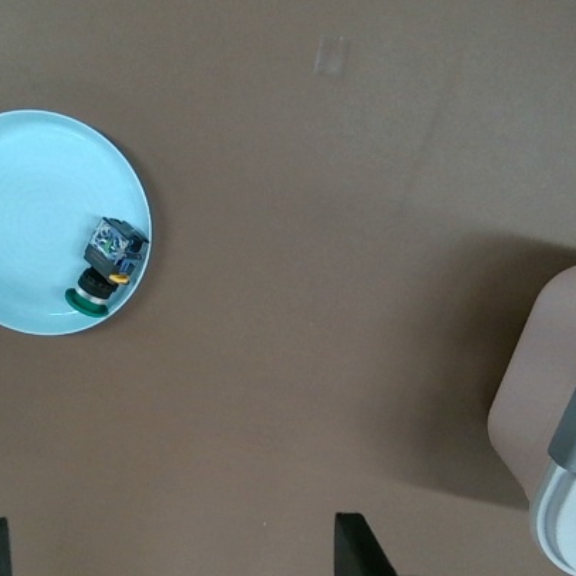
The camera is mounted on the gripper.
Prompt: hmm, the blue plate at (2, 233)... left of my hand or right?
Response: Pretty sure it's left.

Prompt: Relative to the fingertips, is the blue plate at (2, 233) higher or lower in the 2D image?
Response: In the 2D image, the blue plate at (2, 233) appears higher than the fingertips.

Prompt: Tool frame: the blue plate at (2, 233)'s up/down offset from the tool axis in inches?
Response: Just 4.2 inches up.

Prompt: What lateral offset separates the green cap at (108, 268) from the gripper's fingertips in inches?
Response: Maybe 2.8 inches left.

